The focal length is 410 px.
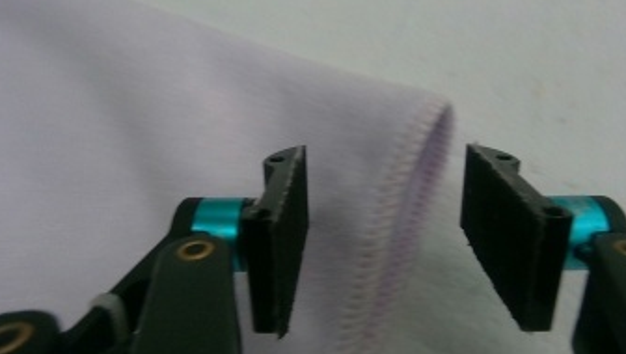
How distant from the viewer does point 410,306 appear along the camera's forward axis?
4.29 inches

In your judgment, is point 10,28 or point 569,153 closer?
point 569,153

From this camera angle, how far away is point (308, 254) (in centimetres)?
10.2

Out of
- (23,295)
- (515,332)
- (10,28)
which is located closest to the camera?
(515,332)

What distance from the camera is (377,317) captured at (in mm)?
108

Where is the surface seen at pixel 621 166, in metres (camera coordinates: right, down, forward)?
(0.096, -0.003, 0.118)

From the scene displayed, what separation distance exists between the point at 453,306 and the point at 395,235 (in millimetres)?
25

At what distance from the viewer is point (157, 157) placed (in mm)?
141

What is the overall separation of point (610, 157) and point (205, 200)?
12.1 cm

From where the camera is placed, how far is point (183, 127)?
0.450ft

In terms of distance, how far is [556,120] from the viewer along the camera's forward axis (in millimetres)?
128

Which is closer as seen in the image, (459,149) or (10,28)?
(459,149)

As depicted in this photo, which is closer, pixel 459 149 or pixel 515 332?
pixel 515 332

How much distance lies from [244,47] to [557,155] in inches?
4.22

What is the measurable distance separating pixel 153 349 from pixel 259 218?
0.026m

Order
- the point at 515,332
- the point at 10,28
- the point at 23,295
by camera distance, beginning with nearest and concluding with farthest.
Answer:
the point at 515,332
the point at 23,295
the point at 10,28

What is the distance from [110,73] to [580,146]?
16.7cm

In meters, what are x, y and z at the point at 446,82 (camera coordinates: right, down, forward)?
(0.048, -0.034, 0.140)

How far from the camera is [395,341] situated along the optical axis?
106 mm

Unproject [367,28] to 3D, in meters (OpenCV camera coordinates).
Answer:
(0.022, -0.058, 0.156)

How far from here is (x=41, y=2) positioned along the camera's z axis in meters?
0.176

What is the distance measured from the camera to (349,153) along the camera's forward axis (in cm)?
10.4
